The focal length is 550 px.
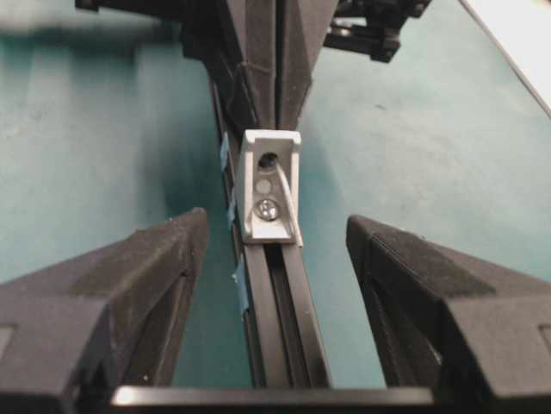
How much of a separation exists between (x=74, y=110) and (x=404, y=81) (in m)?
0.19

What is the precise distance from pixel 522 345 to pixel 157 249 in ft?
0.26

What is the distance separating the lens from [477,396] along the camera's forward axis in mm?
85

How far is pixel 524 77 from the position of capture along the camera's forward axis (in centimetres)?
36.1

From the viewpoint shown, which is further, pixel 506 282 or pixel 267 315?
pixel 267 315

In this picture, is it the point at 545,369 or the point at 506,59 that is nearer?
the point at 545,369

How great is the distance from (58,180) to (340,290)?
130 mm

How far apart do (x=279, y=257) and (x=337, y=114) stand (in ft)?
0.45

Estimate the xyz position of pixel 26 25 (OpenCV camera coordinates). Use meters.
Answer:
(-0.136, -0.100, 0.309)

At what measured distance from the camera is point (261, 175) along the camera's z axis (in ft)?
0.64

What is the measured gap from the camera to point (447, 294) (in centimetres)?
9.7

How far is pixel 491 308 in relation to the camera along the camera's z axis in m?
0.09

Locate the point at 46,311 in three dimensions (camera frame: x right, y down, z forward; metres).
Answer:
(-0.038, 0.019, 0.094)

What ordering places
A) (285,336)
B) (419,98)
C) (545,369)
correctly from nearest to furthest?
(545,369), (285,336), (419,98)

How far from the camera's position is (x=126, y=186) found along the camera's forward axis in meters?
0.24

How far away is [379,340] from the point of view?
14.1 cm

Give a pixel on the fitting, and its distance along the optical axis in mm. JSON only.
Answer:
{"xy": [272, 186], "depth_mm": 198}

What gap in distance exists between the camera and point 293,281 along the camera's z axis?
180 millimetres
